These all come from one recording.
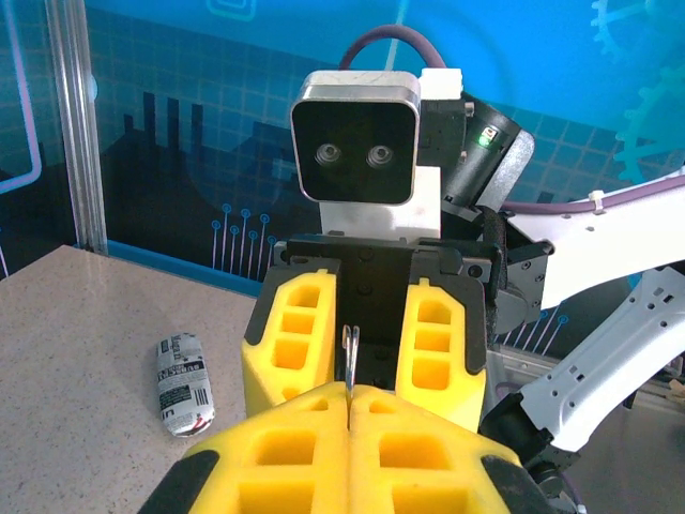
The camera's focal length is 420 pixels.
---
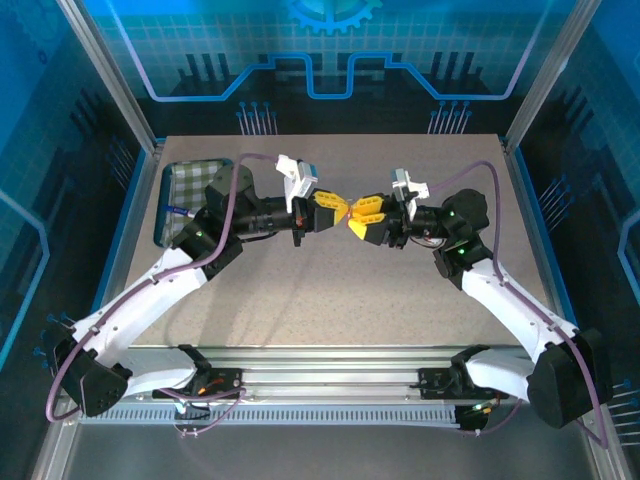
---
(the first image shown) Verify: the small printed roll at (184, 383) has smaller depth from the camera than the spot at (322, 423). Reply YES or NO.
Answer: NO.
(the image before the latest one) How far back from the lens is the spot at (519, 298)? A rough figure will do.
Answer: 26 centimeters.
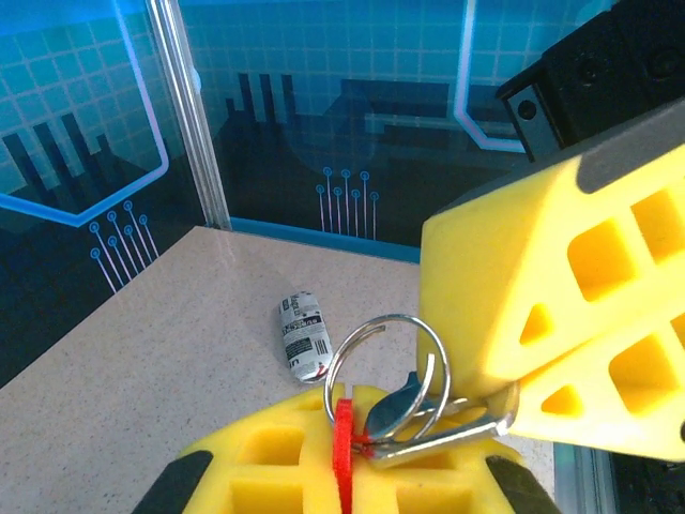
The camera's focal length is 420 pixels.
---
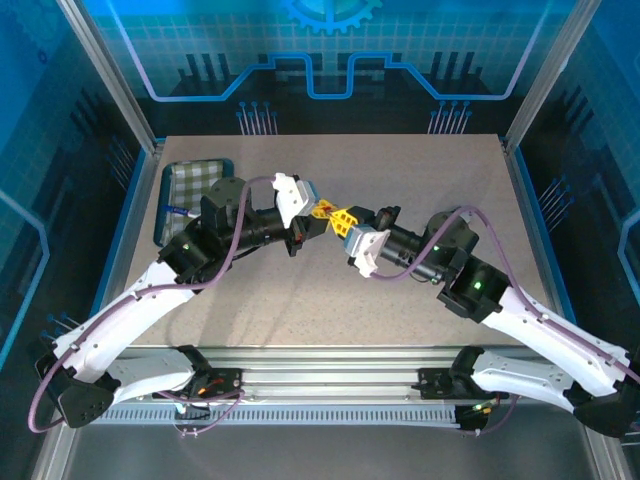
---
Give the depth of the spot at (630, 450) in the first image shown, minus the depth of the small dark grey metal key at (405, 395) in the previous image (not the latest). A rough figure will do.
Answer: 55 centimeters.
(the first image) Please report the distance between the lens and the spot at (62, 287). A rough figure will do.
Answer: 68 centimeters.
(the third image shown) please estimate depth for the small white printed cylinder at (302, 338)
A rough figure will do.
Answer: 57 centimeters.
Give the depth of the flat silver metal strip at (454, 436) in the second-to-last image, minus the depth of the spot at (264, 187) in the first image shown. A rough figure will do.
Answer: -66 centimeters.
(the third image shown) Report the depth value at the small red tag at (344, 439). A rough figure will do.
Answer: 6 centimeters.
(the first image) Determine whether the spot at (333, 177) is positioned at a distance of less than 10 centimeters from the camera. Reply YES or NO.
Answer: NO.
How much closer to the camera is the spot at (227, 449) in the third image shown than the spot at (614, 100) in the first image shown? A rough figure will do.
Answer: 50 centimeters.
